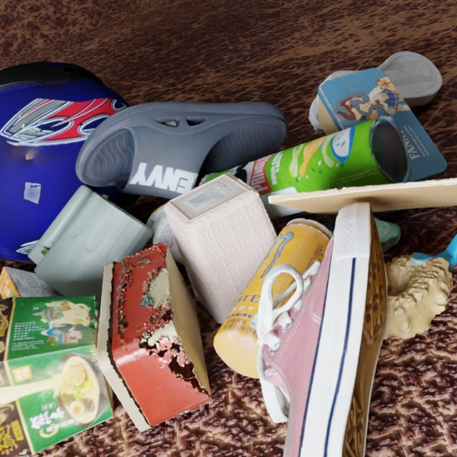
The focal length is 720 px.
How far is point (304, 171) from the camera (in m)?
0.711
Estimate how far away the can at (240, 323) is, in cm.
63.2
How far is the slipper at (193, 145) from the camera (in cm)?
83.5
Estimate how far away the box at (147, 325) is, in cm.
63.4
